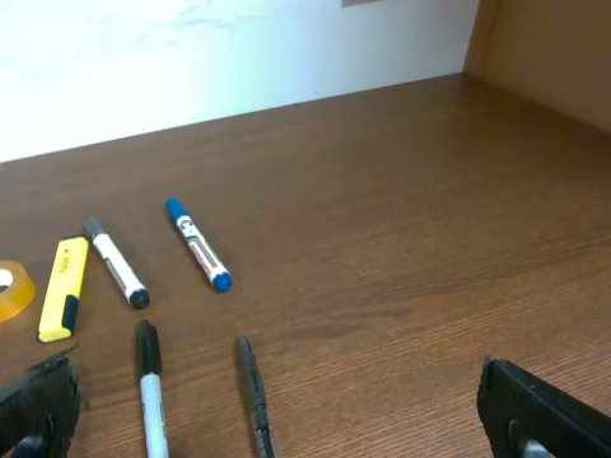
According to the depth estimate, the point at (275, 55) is 58.6 cm from the camera.
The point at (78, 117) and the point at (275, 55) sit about 28.4 cm from each other.
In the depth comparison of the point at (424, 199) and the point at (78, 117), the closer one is the point at (424, 199).
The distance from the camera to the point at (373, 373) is 27.0 cm.
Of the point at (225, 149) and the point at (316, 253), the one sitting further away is the point at (225, 149).
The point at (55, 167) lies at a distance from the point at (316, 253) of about 37.2 cm.
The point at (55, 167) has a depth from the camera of 50.7 cm.
